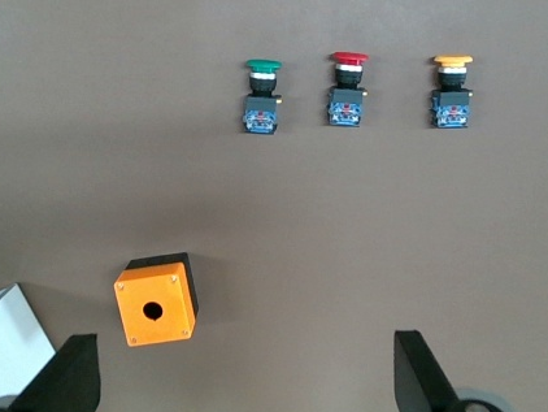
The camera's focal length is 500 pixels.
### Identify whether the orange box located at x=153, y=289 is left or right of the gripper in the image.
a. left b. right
a

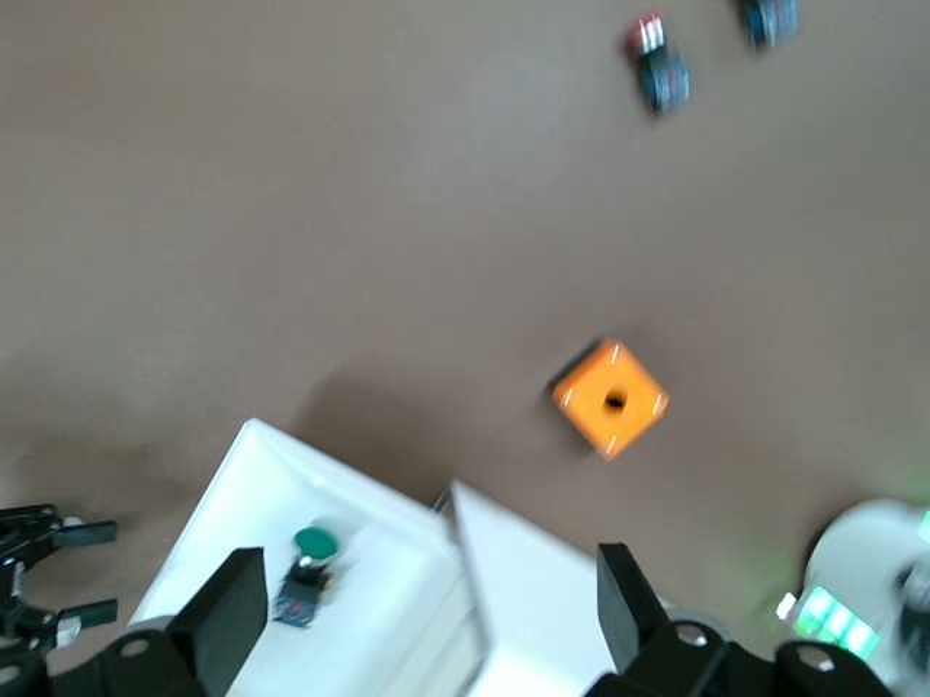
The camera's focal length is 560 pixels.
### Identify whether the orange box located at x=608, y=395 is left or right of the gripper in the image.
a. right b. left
a

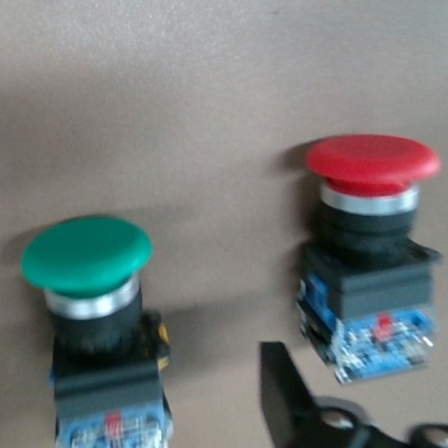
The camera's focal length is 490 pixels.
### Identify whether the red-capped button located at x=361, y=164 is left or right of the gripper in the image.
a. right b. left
a

